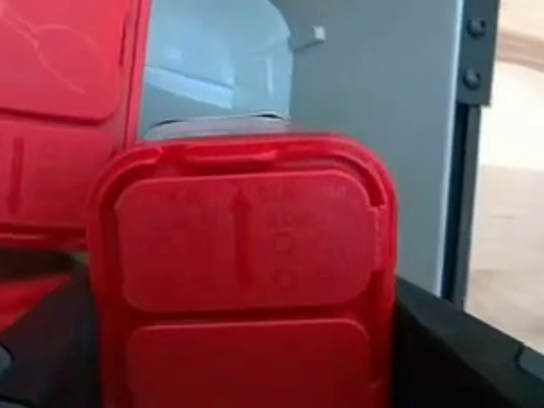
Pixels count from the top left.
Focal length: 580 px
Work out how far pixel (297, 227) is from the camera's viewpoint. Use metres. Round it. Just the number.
0.09

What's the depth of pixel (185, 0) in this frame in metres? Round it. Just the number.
0.20

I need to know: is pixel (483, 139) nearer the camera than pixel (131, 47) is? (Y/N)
N

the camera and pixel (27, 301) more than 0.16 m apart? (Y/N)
N

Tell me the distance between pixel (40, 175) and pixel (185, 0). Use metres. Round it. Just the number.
0.12

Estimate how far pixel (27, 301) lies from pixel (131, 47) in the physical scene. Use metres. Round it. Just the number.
0.05

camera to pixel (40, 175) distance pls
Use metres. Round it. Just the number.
0.11

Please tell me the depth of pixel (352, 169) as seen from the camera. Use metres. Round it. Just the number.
0.09

